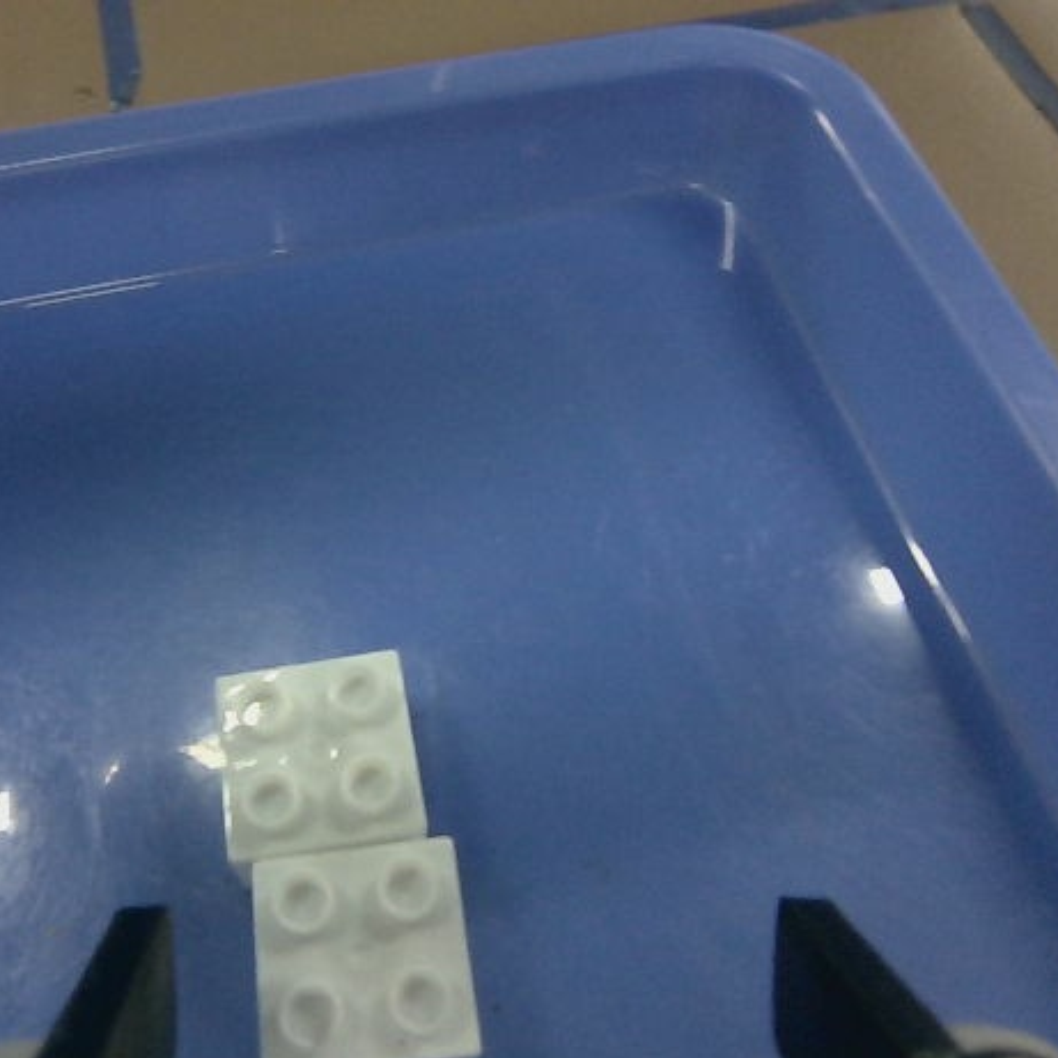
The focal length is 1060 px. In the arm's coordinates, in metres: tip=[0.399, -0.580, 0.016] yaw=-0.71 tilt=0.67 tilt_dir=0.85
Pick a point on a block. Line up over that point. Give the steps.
Block: pixel (356, 928)
Where the gripper would land: (471, 942)
Gap right in the image: about -0.018 m
Gap up in the image: about 0.002 m
Image right, in the arm's axes = (cos(yaw), sin(yaw)) = (cos(-0.71), sin(-0.71)) = (0.758, -0.652)
Image up, in the arm's axes = (-sin(yaw), cos(yaw)) = (0.652, 0.758)
Move = gap right * image right + gap up * image up = -0.018 * (0.758, -0.652) + 0.002 * (0.652, 0.758) = (-0.012, 0.013) m
Target = tip + move = (0.399, -0.580) + (-0.012, 0.013) = (0.387, -0.567) m
Distance to move = sqrt((-0.012)^2 + 0.013^2) = 0.018 m
Lined up before moving (within 0.02 m)? 0.018 < 0.02, so yes
